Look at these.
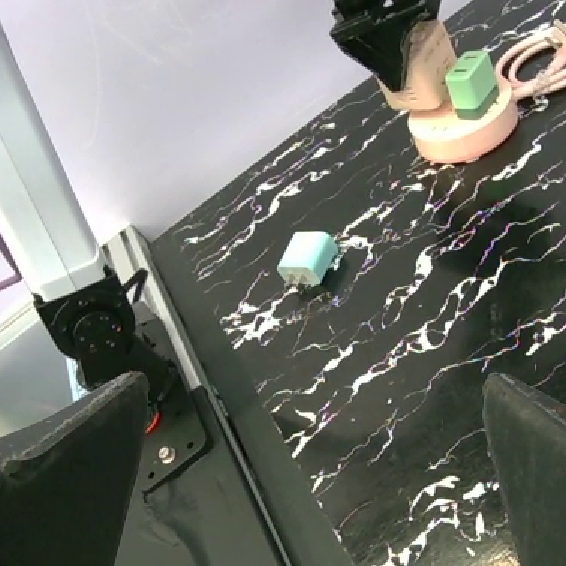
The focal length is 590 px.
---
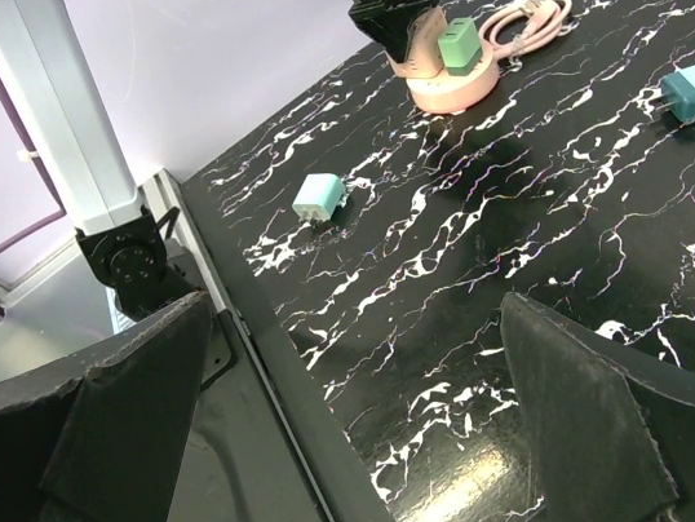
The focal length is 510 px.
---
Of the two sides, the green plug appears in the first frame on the right.
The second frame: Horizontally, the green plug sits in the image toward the right.
